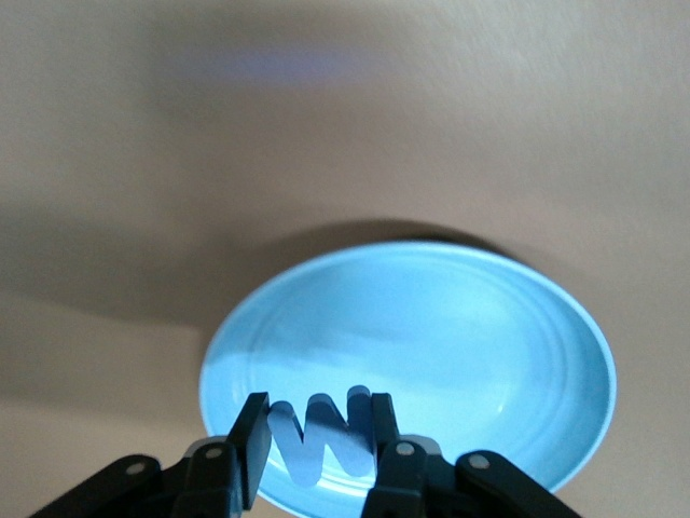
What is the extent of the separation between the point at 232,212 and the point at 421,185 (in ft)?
0.262

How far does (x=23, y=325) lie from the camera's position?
0.213 m

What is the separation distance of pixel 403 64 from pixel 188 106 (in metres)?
0.082

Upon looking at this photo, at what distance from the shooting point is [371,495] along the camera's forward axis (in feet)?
0.296

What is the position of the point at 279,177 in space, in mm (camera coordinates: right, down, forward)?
(-28, -34, 170)

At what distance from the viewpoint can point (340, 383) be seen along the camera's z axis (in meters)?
0.218

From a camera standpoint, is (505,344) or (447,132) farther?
(505,344)

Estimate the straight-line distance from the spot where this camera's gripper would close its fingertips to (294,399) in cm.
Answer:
6.5

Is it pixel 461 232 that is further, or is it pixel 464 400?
pixel 464 400

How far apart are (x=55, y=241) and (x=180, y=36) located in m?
0.110

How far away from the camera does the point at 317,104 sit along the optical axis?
0.156m

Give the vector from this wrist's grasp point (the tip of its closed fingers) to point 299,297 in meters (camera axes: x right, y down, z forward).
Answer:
(-0.011, -0.043, 0.028)

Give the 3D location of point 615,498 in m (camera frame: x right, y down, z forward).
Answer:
(0.169, 0.149, 0.260)

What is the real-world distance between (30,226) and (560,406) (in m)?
0.270

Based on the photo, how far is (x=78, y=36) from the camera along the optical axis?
0.148 m

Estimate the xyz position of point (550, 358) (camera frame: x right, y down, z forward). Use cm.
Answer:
(10.0, 4.8, 20.4)

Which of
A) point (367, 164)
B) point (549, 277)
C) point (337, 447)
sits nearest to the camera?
point (337, 447)

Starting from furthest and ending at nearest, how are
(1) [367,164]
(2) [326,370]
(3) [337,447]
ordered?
1. (2) [326,370]
2. (1) [367,164]
3. (3) [337,447]

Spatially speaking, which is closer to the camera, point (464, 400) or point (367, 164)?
point (367, 164)

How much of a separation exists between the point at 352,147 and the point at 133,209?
0.322 ft

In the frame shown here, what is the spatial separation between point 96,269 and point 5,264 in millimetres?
44

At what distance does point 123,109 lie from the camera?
159 millimetres

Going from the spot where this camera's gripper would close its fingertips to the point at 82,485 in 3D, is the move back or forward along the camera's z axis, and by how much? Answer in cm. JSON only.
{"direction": "back", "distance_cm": 6.2}

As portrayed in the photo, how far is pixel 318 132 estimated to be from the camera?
6.33 inches

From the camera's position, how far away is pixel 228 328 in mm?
178

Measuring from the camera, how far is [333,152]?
0.164 m

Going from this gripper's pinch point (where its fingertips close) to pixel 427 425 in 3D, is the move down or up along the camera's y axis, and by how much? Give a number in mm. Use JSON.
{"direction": "down", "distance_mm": 32}
